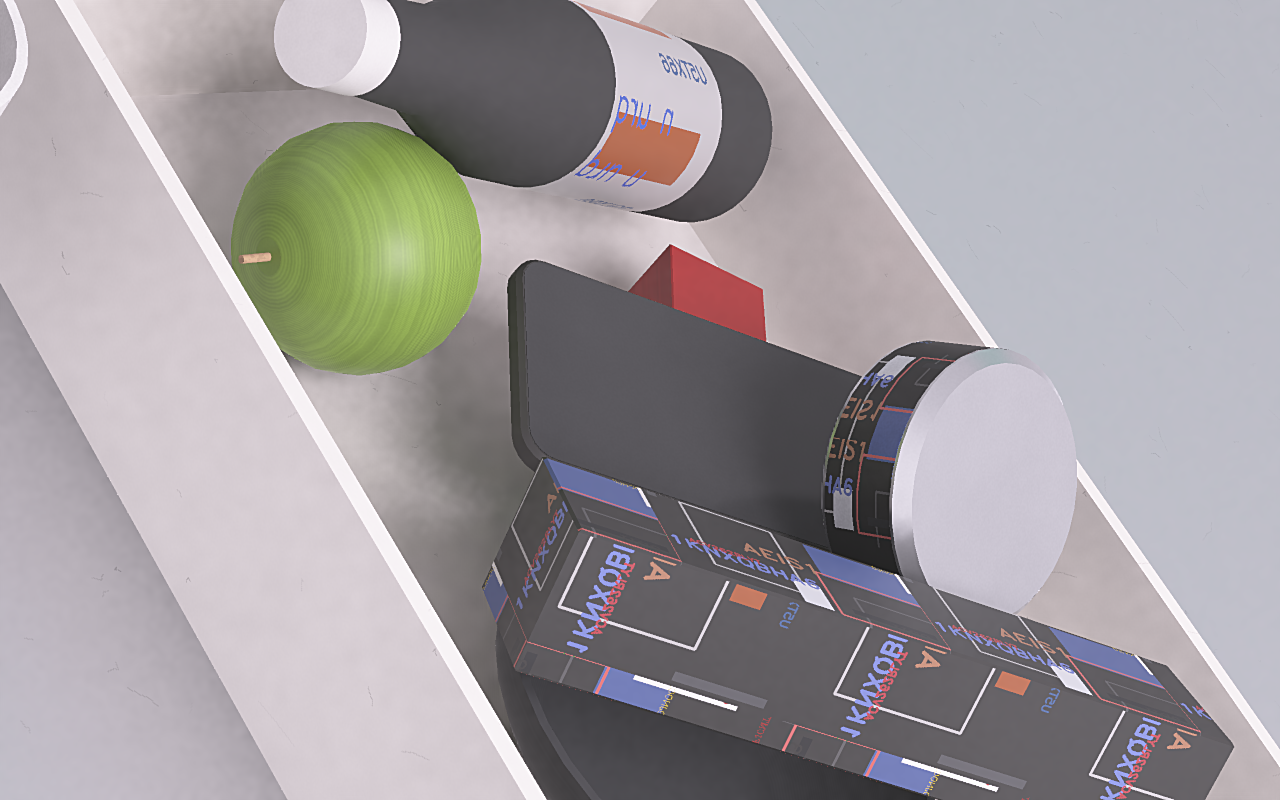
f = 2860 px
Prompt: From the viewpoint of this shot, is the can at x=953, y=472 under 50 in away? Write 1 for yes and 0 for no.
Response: 1

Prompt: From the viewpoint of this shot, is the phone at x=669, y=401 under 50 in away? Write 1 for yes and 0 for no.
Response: 1

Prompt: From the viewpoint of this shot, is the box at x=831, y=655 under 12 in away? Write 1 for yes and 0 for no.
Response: 0

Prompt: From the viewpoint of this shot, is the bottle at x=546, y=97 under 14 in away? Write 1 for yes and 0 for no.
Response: 0

